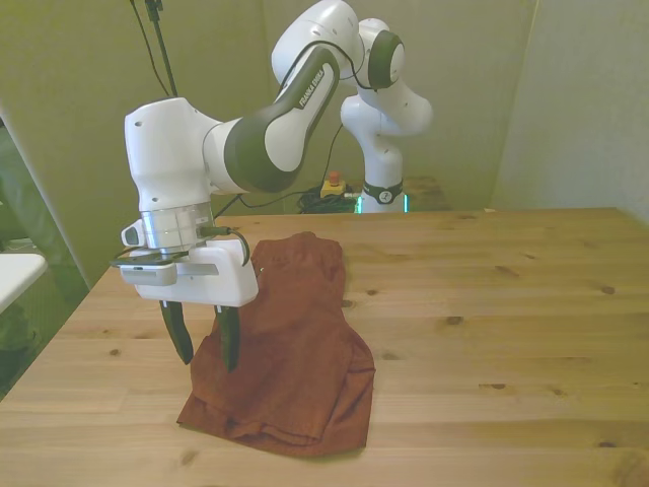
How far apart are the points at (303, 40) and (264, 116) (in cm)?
19.1
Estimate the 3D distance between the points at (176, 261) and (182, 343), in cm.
13.2
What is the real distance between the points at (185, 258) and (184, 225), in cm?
4.7
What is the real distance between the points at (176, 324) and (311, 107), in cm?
35.3
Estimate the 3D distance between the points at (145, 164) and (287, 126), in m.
0.171
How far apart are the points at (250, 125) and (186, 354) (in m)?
0.338
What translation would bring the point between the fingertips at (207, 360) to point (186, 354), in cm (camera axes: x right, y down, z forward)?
-3.6, -0.3, 1.8
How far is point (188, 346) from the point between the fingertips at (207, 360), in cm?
4.3
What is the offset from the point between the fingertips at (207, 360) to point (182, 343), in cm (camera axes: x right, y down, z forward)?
-4.0, -2.1, 1.2
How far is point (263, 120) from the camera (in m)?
0.463
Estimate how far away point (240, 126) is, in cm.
46.7
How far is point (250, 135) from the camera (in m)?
0.456
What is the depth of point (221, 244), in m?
0.467
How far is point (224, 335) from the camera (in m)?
0.506
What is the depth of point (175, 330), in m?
0.557
